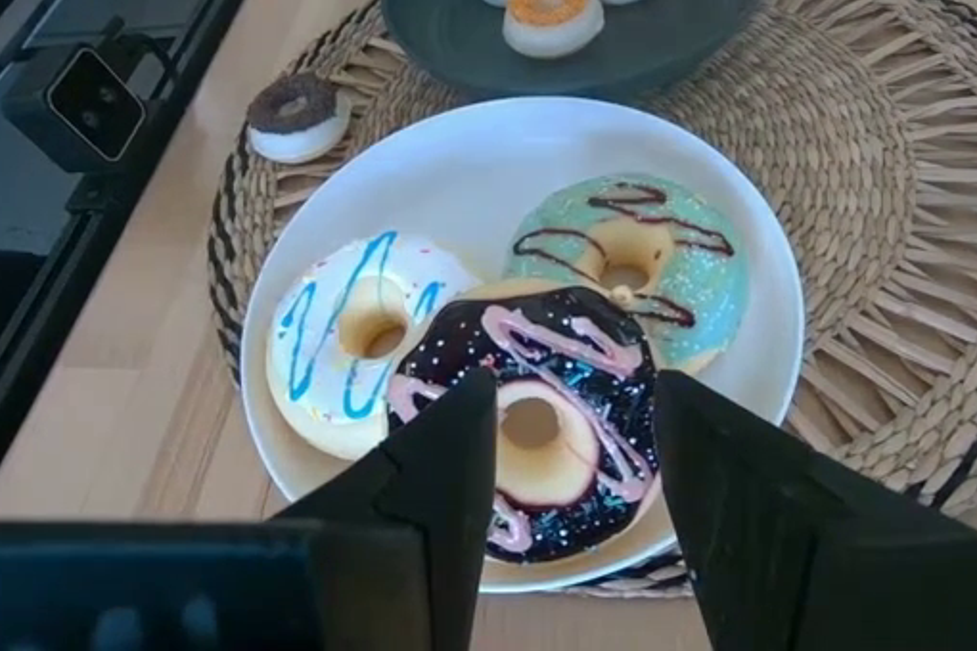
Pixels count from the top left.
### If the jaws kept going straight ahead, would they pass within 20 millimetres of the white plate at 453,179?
nope

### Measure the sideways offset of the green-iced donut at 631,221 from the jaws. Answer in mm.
right by 28 millimetres

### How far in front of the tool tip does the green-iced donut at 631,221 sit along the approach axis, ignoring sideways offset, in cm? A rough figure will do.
12 centimetres

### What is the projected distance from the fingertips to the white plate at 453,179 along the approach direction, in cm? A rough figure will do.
18 centimetres

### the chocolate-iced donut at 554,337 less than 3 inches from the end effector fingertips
yep

